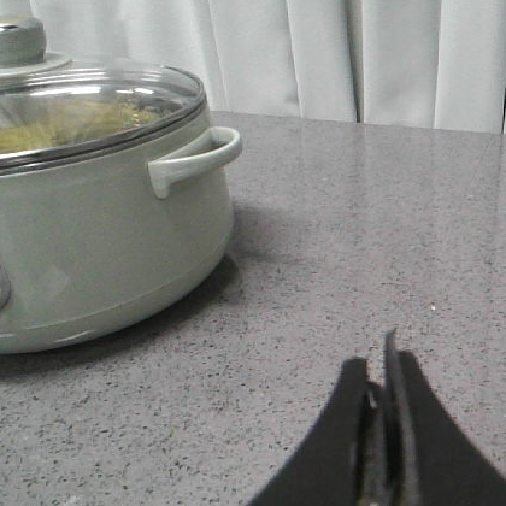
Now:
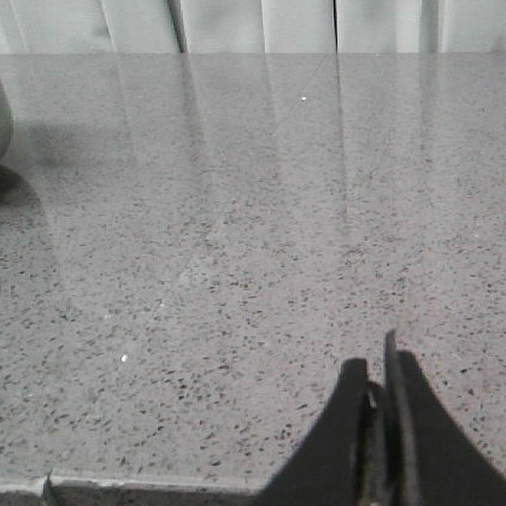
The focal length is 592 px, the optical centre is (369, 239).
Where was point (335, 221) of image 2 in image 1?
[501, 365]
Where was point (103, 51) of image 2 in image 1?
[291, 115]
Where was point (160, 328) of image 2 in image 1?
hidden
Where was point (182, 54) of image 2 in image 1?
[359, 124]
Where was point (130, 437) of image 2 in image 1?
out of view
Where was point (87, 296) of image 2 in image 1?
[295, 421]
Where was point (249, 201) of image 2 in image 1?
[423, 327]
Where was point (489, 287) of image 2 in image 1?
out of view
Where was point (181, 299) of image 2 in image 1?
hidden
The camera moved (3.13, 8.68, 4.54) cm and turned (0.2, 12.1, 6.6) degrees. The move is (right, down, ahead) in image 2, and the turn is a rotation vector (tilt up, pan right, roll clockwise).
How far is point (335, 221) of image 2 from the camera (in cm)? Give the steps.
Match in image 1: (501, 365)
Lens distortion: small
With the camera's turn undone = (501, 365) rotated by (-0.2, -12.1, -6.6) degrees = (387, 355)
Shift in y = 355 - 221 = 134 px
Pixels from centre = 355 - 239 = 116 px
Depth = (focal length * move down - pixels from centre * move ahead) / shift = (592 * 8.68 - 116 * 4.54) / 134 = (5138.56 - 526.64) / 134 = 4611.92 / 134 = 34.4 cm
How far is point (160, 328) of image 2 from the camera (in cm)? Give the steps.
Match in image 1: hidden, so can't triangulate
Depth by eye: about 25.9 cm
